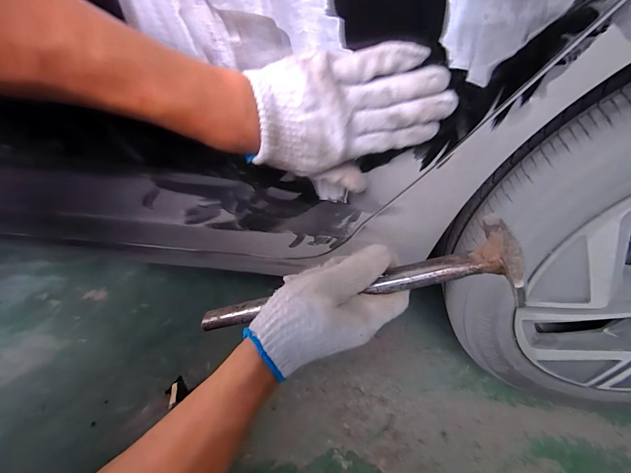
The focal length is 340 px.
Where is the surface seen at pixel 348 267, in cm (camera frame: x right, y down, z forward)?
(2.8, 2.5, 27.0)

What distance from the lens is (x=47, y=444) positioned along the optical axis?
57.6cm

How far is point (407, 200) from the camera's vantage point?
1.220 ft

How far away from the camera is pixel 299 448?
56.4 centimetres

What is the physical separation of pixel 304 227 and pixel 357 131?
156mm

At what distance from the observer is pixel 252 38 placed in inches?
11.42

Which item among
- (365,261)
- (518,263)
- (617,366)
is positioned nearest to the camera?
(518,263)

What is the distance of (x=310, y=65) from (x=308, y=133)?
0.167 feet

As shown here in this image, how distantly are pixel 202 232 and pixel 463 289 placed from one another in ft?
1.204

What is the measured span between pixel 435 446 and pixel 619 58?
586 millimetres

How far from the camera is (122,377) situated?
0.662 m

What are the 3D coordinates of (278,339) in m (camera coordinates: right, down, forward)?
(-0.026, 0.078, 0.256)

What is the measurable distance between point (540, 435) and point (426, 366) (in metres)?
0.223

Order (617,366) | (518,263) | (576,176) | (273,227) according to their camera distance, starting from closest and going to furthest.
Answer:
(518,263), (576,176), (273,227), (617,366)

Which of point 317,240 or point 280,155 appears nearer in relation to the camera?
point 280,155

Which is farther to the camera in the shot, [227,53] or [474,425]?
[474,425]

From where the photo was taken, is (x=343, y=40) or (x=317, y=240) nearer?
(x=343, y=40)

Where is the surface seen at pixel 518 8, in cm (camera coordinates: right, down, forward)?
(14.8, -16.5, 24.0)

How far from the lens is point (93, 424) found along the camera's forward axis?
1.949 ft

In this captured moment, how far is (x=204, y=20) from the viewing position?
11.23 inches

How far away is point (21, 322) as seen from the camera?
748 mm

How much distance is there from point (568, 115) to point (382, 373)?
0.531 m

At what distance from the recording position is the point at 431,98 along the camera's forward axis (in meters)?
0.279
